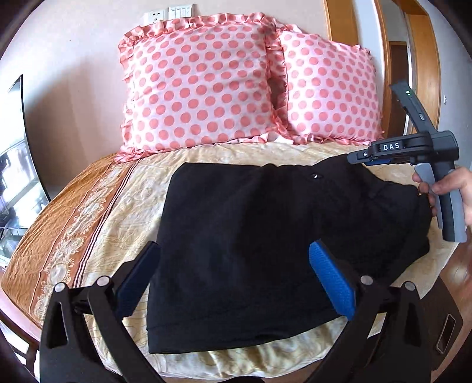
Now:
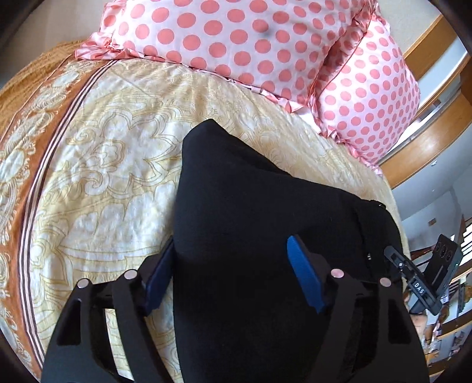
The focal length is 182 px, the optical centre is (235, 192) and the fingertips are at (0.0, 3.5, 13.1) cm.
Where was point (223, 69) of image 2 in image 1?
[206, 139]
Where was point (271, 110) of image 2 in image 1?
[246, 148]
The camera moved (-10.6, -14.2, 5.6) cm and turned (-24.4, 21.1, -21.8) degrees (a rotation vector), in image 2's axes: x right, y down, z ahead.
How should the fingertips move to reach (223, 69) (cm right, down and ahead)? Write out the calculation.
Same point in image 1: (206, 139)
Lens distortion: too large to triangulate
Estimated depth ≈ 25.0 cm
Right of the camera ≈ -2.0 cm
Down from the camera ≈ -20.6 cm
Offset = (right, down, depth) - fingertips = (-2.0, -20.6, 25.0) - (0.0, 3.5, 13.1) = (-2.0, -24.1, 11.9) cm
If I closed now, would that point be between the fingertips? no
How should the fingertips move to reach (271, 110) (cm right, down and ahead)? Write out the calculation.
Same point in image 1: (246, 148)
Lens distortion: too large to triangulate
Estimated depth ≈ 28.5 cm
Right of the camera ≈ 6.1 cm
Down from the camera ≈ -14.1 cm
Offset = (right, down, depth) - fingertips = (6.1, -14.1, 28.5) - (0.0, 3.5, 13.1) = (6.1, -17.6, 15.4) cm
If I closed now, would that point be between the fingertips? no
